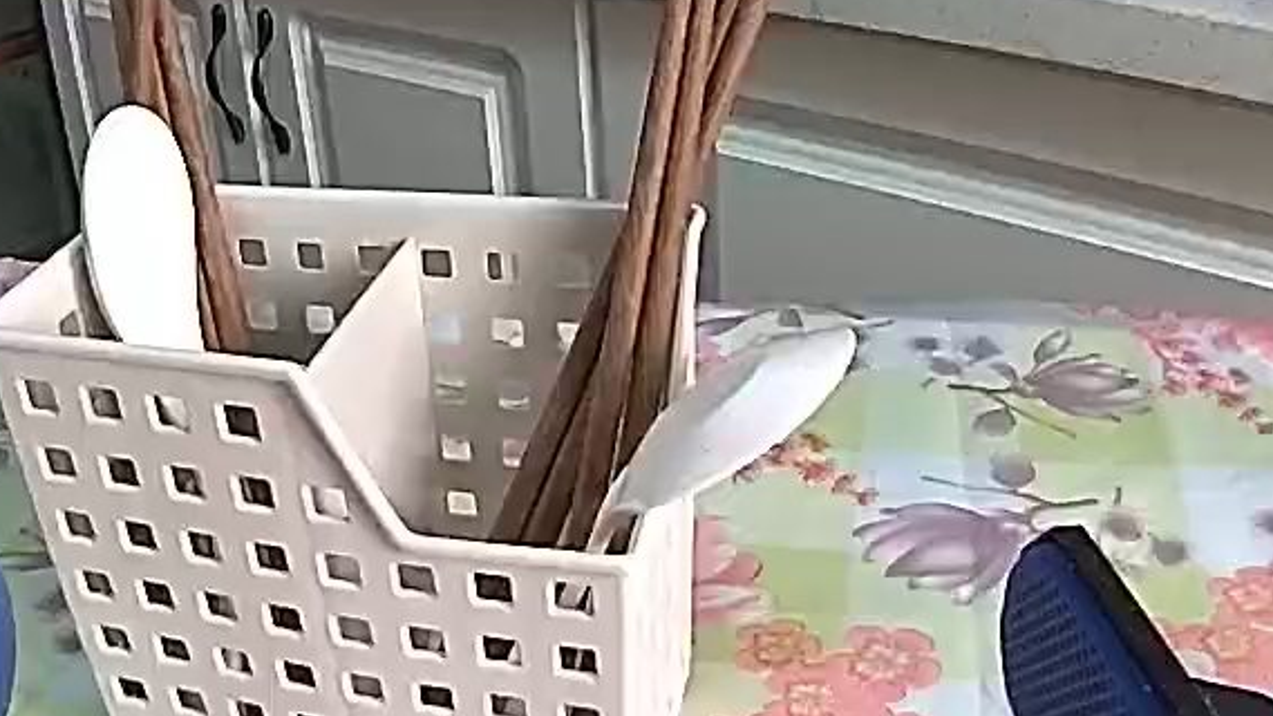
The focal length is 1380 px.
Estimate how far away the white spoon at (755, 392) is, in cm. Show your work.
Actual span ~ 6.0 cm
Endpoints: (616, 491), (854, 324)
Apparent span = sqrt((854 - 616)**2 + (491 - 324)**2) = 291 px
Depth = focal length * actual span / apparent span = 1380 * 6.0 / 291 = 28.5 cm
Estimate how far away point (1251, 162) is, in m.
0.636
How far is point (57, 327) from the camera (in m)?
0.314
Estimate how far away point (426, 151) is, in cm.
108.1
